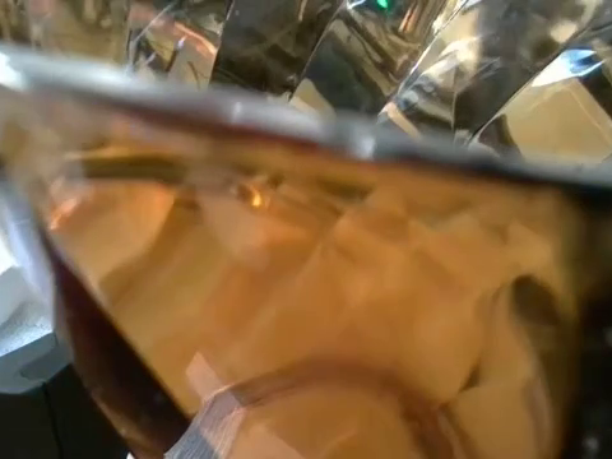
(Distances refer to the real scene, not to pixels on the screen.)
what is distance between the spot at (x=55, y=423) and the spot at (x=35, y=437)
about 0.4cm

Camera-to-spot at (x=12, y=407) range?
about 4.8cm

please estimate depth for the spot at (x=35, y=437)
about 5.2cm

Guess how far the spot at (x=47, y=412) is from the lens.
about 5.4cm

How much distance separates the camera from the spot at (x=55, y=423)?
about 5.6cm

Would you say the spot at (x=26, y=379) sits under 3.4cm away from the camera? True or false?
false

